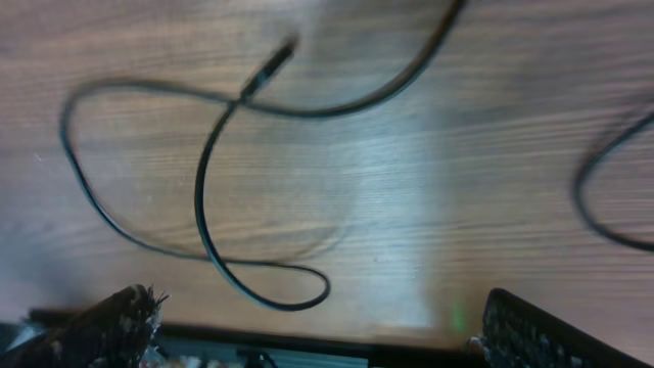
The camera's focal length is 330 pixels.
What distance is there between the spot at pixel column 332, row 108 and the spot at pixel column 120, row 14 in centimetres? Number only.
13.0
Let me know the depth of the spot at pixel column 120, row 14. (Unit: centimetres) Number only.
18.4
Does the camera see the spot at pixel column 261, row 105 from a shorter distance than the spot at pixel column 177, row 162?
Yes.
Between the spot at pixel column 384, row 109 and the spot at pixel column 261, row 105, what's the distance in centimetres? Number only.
7.6
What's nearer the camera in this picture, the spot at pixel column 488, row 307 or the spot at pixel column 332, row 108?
spot at pixel column 488, row 307
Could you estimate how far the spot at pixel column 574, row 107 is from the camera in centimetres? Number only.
17.1
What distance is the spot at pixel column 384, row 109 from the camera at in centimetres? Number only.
19.2
